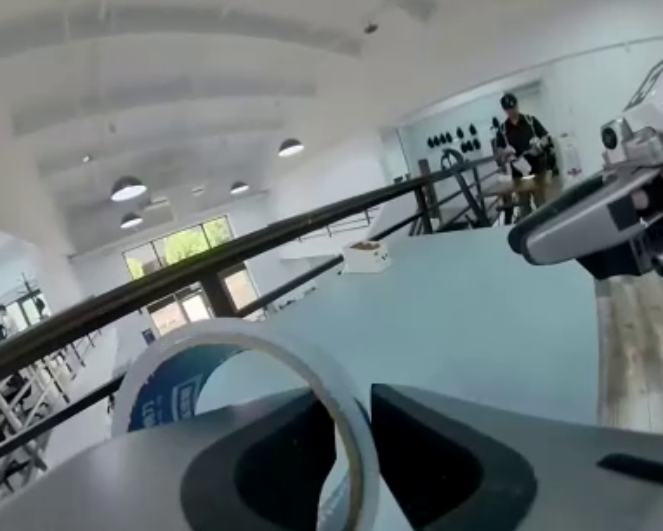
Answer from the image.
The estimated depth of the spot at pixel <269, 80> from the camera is 450 cm.
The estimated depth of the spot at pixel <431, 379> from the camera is 35 cm.
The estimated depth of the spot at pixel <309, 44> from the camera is 351 cm.
